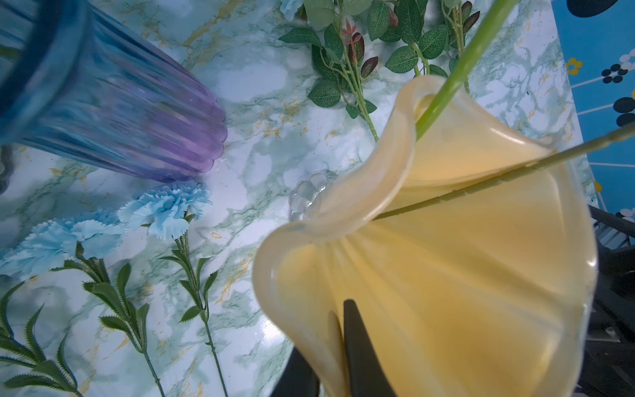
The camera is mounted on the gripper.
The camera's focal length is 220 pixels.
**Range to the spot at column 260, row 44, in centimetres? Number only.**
26.8

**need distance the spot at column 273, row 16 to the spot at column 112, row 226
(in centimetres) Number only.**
27.2

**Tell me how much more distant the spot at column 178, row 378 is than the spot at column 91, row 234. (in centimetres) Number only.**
6.2

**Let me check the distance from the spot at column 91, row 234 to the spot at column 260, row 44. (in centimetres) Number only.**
24.7

